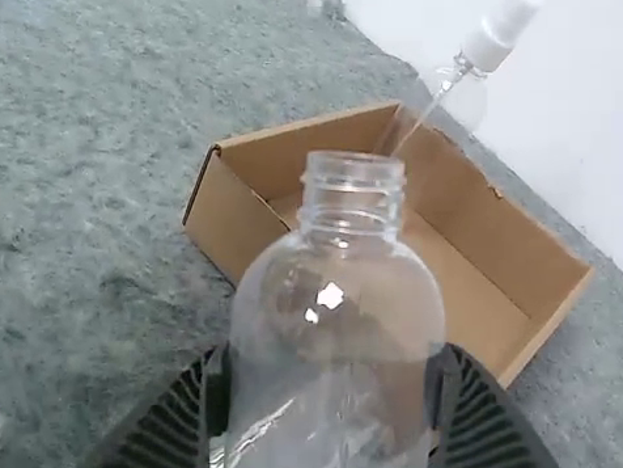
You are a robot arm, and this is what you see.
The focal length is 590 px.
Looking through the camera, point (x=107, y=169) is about 30 cm away.
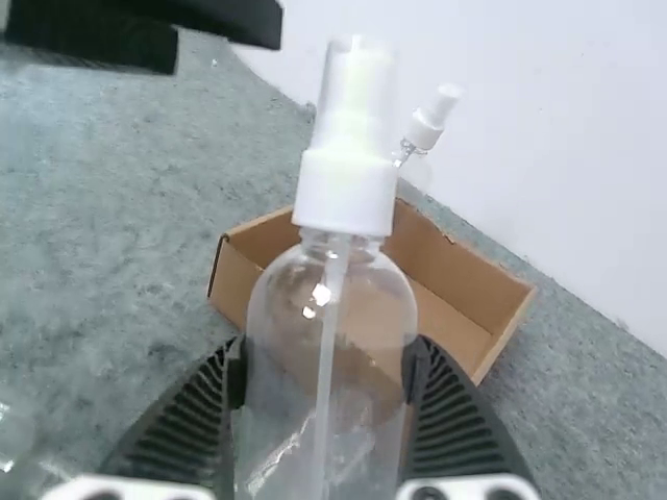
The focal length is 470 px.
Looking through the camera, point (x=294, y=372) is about 12 cm away.
